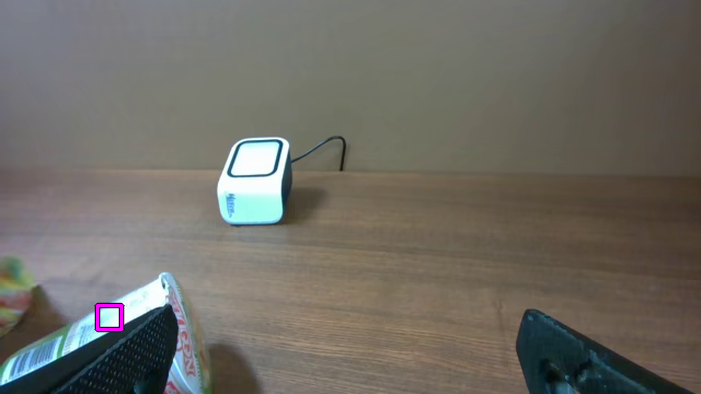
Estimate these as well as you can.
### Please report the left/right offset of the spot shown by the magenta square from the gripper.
159 mm left

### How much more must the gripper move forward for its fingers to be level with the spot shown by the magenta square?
around 107 mm

